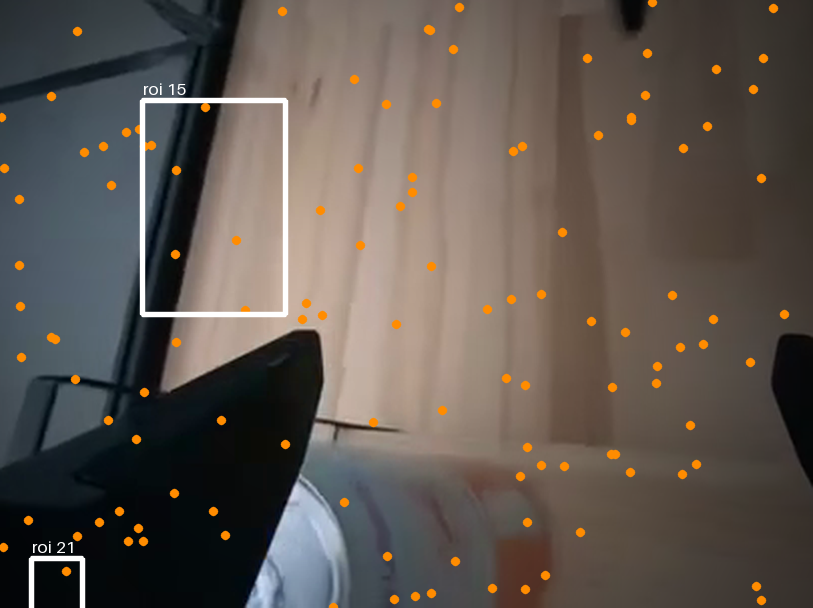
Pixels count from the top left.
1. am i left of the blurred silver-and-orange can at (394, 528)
No
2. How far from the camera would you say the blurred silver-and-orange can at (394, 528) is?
16.2 centimetres
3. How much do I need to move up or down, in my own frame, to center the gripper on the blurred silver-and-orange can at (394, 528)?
Down 6.5 centimetres
